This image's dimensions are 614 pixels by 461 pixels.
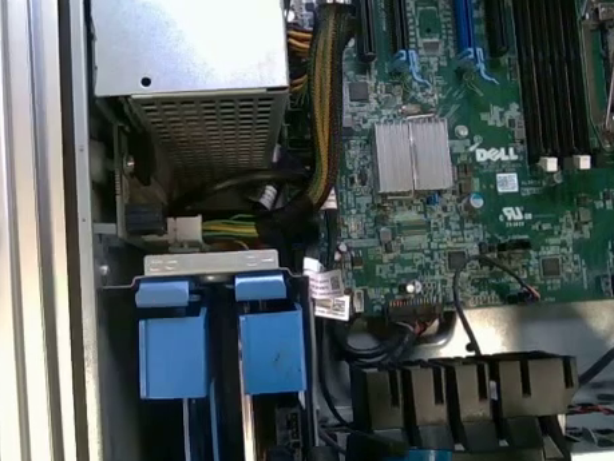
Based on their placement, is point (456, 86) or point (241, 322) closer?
point (241, 322)

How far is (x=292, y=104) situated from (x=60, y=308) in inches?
7.38

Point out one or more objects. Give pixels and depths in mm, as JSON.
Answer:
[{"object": "blue-framed disk", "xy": [273, 350], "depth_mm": 169}, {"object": "drive cage", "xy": [208, 263], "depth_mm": 170}]

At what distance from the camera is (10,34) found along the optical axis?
1.077 feet

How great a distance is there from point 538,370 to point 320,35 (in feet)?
0.59

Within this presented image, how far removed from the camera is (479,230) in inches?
12.81

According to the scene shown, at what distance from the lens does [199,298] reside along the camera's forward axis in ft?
0.58

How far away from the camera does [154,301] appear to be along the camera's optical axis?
0.532ft

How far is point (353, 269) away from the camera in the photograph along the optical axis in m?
0.31

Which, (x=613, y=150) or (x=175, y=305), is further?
(x=613, y=150)

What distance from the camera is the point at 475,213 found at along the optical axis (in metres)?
0.33

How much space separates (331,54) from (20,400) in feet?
0.88

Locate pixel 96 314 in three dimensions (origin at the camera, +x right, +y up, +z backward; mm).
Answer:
(-63, -25, -152)

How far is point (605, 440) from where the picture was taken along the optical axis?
251mm

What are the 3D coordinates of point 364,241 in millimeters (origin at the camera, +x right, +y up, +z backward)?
(33, -7, -316)

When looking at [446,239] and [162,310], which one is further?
[446,239]

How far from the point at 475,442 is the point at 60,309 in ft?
0.80

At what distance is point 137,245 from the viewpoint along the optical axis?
19.9 cm
